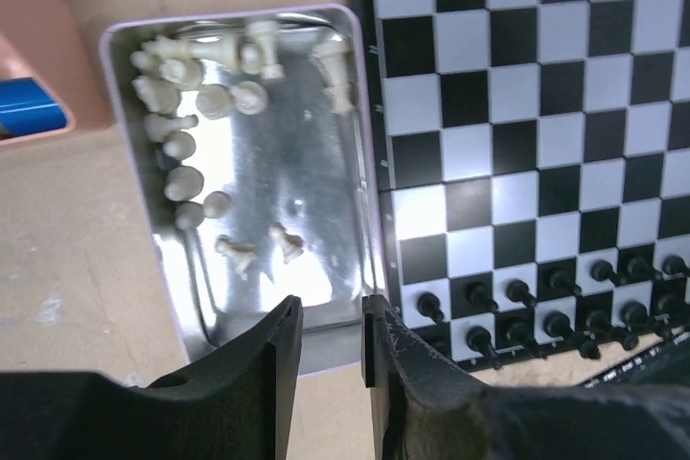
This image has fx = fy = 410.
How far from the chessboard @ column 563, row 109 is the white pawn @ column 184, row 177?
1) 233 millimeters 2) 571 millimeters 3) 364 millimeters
1
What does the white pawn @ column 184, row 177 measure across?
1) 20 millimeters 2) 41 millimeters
1
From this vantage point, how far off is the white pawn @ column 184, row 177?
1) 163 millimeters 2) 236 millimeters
2
